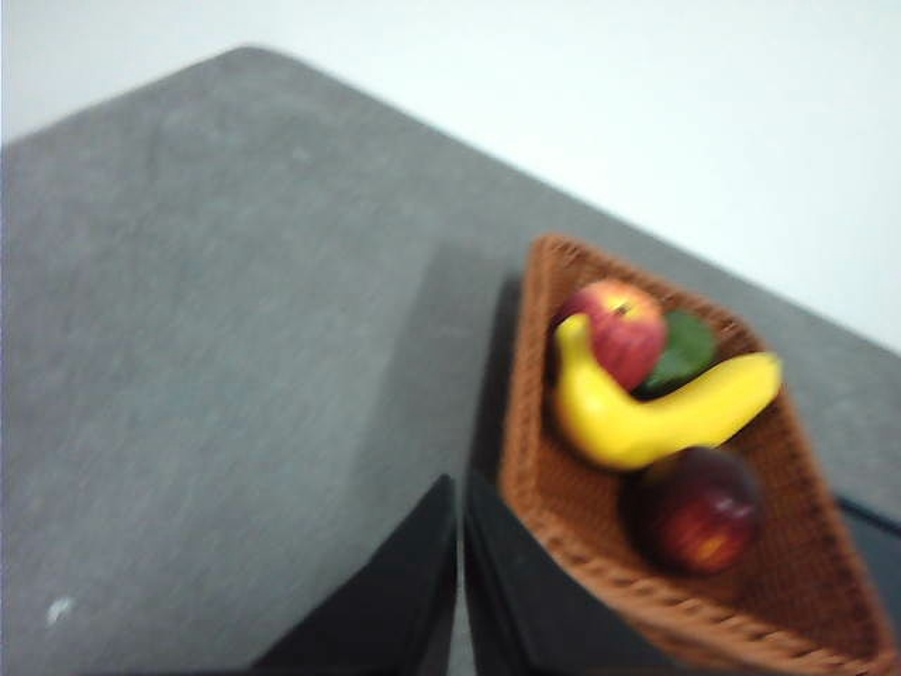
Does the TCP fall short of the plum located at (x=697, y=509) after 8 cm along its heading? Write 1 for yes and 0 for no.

1

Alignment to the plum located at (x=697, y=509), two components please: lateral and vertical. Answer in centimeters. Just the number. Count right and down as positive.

11.3, 11.4

